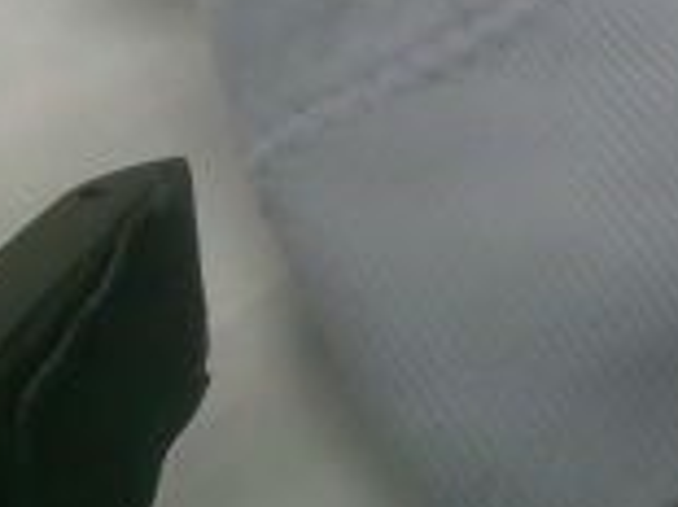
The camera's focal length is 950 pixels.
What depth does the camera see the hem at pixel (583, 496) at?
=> 9 centimetres.
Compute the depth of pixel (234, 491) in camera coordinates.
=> 12 centimetres.
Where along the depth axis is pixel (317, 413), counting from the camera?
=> 12 centimetres.
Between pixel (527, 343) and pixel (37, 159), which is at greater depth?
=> Pixel (37, 159).
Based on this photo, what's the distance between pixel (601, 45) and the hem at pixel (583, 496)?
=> 5 centimetres.
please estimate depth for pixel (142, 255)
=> 9 centimetres.
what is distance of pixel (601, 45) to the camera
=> 11 centimetres.
